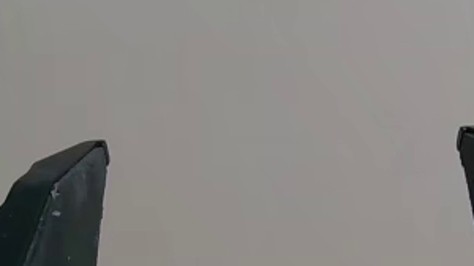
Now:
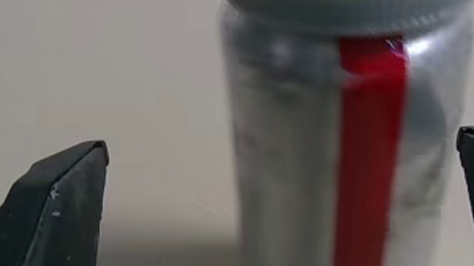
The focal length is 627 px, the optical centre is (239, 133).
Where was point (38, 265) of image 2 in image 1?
on the gripper
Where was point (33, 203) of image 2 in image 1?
on the gripper
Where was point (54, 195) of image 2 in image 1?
on the gripper
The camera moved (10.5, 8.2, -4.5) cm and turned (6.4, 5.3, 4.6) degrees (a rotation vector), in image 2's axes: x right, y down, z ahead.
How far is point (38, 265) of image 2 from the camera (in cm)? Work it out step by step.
Match in image 1: it moves with the camera, so can't triangulate
Depth ≈ 8.7 cm
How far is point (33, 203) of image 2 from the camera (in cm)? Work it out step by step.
Match in image 1: it moves with the camera, so can't triangulate
Depth ≈ 9.5 cm
